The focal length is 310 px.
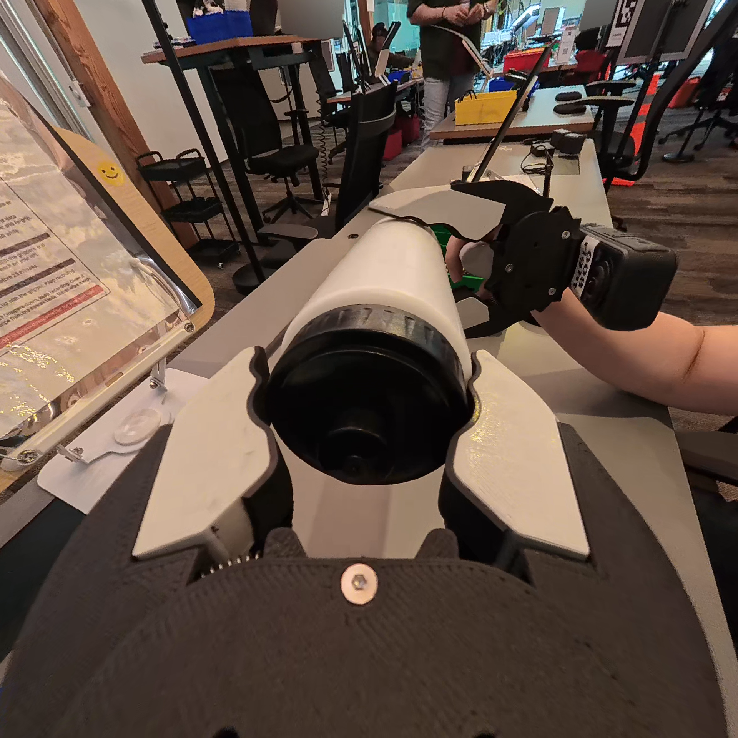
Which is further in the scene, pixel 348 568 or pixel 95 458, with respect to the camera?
pixel 95 458

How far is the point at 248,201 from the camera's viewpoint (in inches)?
94.12

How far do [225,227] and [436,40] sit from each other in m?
2.432

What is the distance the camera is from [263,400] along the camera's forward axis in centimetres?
10.1

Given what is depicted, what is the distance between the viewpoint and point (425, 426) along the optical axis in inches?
3.75

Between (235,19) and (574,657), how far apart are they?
2632 mm

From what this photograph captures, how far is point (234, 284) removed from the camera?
224.0cm

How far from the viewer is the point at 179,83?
145.0 centimetres

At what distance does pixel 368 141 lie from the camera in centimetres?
108.7

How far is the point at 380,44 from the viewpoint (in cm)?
384.2

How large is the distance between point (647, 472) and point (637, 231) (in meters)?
2.584

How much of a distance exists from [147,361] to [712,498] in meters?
0.760

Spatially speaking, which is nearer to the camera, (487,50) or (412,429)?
(412,429)

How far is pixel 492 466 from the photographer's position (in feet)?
0.245

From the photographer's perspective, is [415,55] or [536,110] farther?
[415,55]

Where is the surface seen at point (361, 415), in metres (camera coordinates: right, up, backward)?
(-0.002, -0.014, -0.093)

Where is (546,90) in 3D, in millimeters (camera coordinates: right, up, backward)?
(1211, 1904, -2114)

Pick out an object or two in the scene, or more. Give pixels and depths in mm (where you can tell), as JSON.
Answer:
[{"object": "grey table", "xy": [579, 399], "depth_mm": 418}, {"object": "forearm", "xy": [639, 367], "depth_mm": 347}, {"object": "clear sign holder", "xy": [60, 299]}, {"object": "white bottle", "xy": [383, 279], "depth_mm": 109}, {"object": "black cap", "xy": [367, 399], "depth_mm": 93}]
